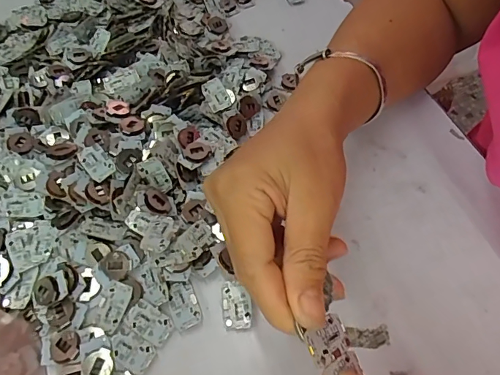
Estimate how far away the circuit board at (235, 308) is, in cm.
27.2
